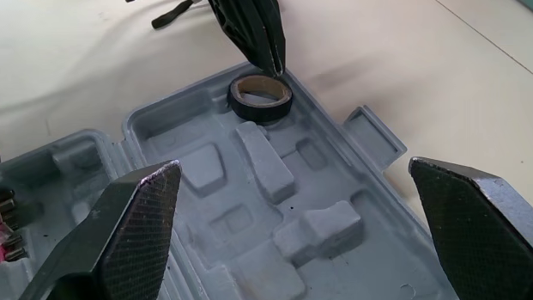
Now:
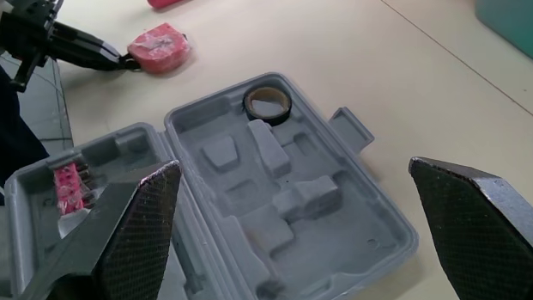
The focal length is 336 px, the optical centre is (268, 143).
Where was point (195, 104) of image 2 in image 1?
[163, 101]
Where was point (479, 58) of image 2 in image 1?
[510, 38]
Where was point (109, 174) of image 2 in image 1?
[47, 202]
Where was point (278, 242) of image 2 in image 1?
[285, 298]
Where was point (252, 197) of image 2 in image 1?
[246, 230]
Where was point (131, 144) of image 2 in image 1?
[76, 160]
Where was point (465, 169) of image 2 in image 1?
on the gripper
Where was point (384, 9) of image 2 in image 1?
out of view
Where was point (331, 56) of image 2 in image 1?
[335, 34]
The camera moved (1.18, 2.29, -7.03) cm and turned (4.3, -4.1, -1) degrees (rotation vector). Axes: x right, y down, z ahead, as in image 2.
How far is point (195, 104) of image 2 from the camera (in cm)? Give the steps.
Match in image 1: (163, 101)
Lens distortion: small
Corrected for the turn = (163, 101) rotated by (-4.3, 4.1, 1) degrees = (190, 125)
Parallax in y = 125 - 104 = 21 px
Pixels from centre = 125 - 143 = -18 px
Depth = (focal length * move down - pixels from centre * move ahead) / parallax = (336 * 2.29 - (-18) * (-7.03)) / 21 = (769.44 - 126.54) / 21 = 642.9 / 21 = 30.6 cm
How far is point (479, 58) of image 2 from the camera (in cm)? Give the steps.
Match in image 1: (510, 38)
Lens distortion: small
Corrected for the turn = (510, 38) rotated by (-4.3, 4.1, 1) degrees = (545, 65)
Parallax in x = 545 - 479 = 66 px
Pixels from centre = 545 - 268 = 277 px
Depth = (focal length * move right - pixels from centre * move ahead) / parallax = (336 * 1.18 - 277 * (-7.03)) / 66 = (396.48 - (-1947.31)) / 66 = 2343.79 / 66 = 35.5 cm
